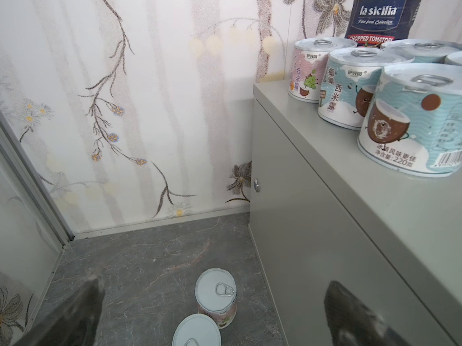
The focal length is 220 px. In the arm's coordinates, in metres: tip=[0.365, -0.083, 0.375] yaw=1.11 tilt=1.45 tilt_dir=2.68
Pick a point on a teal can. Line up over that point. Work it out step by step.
Teal can: at (435, 104)
Spot straight below the gripper: below the image
Gap right in the image: about 0.154 m
Gap up in the image: about 0.092 m
Image right, in the arm's axes = (cos(yaw), sin(yaw)) = (cos(1.11), sin(1.11)) = (0.445, 0.896)
Image up, in the arm's axes = (-sin(yaw), cos(yaw)) = (-0.896, 0.445)
Move = gap right * image right + gap up * image up = 0.154 * (0.445, 0.896) + 0.092 * (-0.896, 0.445) = (-0.014, 0.179) m
Goal = tip + move = (0.365, -0.083) + (-0.014, 0.179) = (0.351, 0.096) m
Length of the move = sqrt((-0.014)^2 + 0.179^2) = 0.180 m
Lined up before the move (within 0.02 m)? 0.180 >= 0.02, so no
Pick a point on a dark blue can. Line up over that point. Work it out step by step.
Dark blue can: at (383, 12)
Spot straight below the gripper: below the image
Gap right in the image: about 0.216 m
Gap up in the image: about 0.265 m
Image right, in the arm's axes = (cos(yaw), sin(yaw)) = (cos(1.11), sin(1.11)) = (0.445, 0.896)
Image up, in the arm's axes = (-sin(yaw), cos(yaw)) = (-0.896, 0.445)
Move = gap right * image right + gap up * image up = 0.216 * (0.445, 0.896) + 0.265 * (-0.896, 0.445) = (-0.141, 0.311) m
Goal = tip + move = (0.365, -0.083) + (-0.141, 0.311) = (0.224, 0.228) m
Length of the move = sqrt((-0.141)^2 + 0.311^2) = 0.341 m
Lined up before the move (within 0.02 m)? 0.341 >= 0.02, so no
